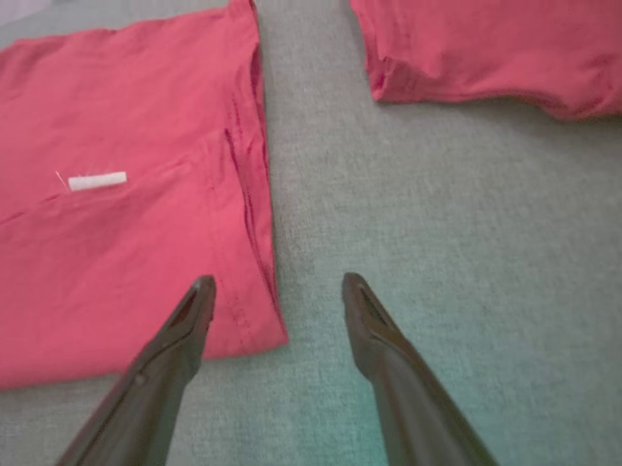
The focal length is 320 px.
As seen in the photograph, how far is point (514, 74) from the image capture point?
16.0cm

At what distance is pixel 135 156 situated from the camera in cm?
16.3

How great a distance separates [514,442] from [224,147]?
0.531ft

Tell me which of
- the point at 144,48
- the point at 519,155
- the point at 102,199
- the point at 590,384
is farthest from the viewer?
the point at 144,48

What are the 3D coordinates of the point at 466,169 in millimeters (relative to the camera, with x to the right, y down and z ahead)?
(71, -29, 157)

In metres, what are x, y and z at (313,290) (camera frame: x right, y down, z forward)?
(0.001, 0.024, 0.134)

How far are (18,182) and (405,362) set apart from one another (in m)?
0.21

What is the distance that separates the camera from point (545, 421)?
0.370 ft

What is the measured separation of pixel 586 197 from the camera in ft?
0.49

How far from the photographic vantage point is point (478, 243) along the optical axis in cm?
14.2

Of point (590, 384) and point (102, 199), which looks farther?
point (102, 199)

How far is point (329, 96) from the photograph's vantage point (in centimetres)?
18.1

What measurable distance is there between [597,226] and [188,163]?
0.592ft

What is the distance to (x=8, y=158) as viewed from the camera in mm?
172

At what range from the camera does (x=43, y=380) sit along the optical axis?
118mm

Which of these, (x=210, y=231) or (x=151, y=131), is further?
(x=151, y=131)

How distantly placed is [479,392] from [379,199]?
8.6 centimetres

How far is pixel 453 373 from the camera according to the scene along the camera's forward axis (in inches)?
4.74

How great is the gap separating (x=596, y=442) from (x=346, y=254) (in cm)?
10.7

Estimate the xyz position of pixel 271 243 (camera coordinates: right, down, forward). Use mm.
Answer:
(-17, 4, 135)

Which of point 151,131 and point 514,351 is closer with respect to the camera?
point 514,351

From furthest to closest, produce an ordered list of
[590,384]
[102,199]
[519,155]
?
[519,155]
[102,199]
[590,384]

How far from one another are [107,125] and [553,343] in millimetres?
240
